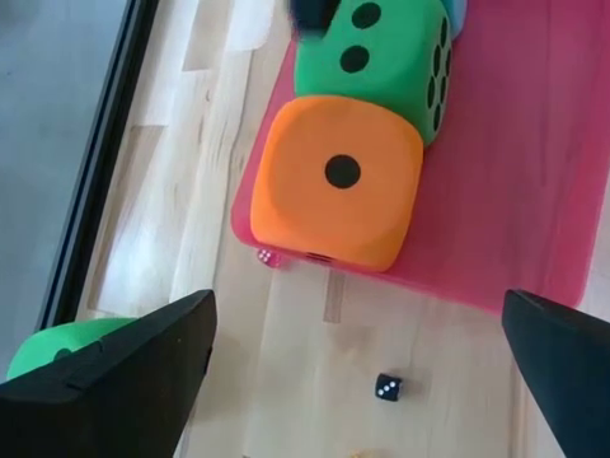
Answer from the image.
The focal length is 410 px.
1 meter — is the spot at (9, 166) closer than that to the camera? Yes or no?
Answer: no
Find the depth of the spot at (277, 84).
Answer: about 0.342 meters
What's the depth to the spot at (477, 423)?
Answer: about 0.227 meters
Farther one, the spot at (361, 269) or the spot at (50, 300)?
Answer: the spot at (50, 300)
The spot at (235, 232) vs the spot at (498, 223): is the first one nearer the camera? Yes or no?
Answer: no
Between the spot at (361, 269) and the spot at (277, 84), how far is it?
Answer: about 0.190 meters
